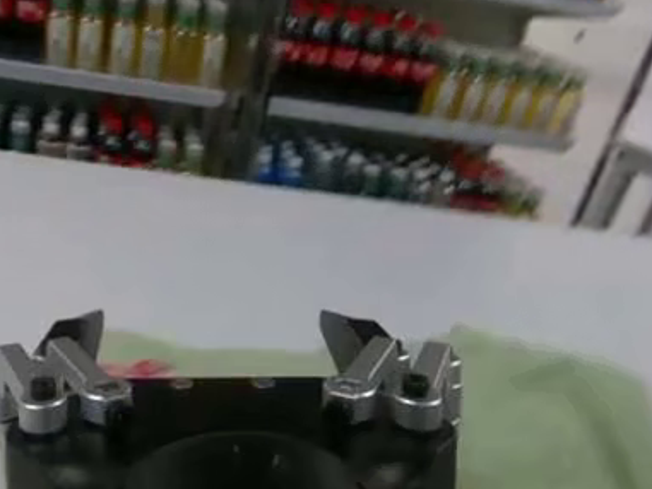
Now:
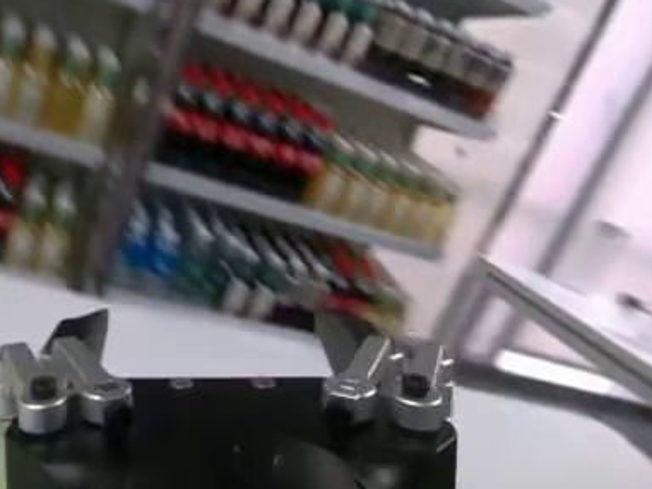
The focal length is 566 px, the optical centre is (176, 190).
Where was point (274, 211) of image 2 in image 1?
[392, 125]
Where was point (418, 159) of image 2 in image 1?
[533, 51]
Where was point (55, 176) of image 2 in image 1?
[183, 122]
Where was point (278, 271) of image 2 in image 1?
[399, 183]
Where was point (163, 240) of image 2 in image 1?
[288, 168]
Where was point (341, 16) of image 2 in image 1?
out of view
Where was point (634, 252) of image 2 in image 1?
out of view
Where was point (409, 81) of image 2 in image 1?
out of view
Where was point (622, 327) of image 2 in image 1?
out of view
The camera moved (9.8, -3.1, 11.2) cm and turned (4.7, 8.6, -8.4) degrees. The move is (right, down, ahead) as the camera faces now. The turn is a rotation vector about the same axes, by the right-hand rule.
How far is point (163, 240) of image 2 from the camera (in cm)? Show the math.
Same point in image 1: (288, 168)
Lens distortion: small
Corrected for the turn = (288, 168) rotated by (-4.7, -8.6, 8.4) degrees = (201, 225)
Disparity in x = 201 − 163 = 38 px
Pixels from centre = 201 − 176 = 25 px
Depth = (focal length × move right − pixels from centre × move ahead) ÷ disparity = (566 × 9.8 − 25 × 11.2) ÷ 38 = (5546.8 − 280) ÷ 38 = 5266.8 ÷ 38 = 138.6 cm
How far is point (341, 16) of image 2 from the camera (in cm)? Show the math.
Same point in image 1: out of view, so can't triangulate
Estimated depth ≈ 134.0 cm
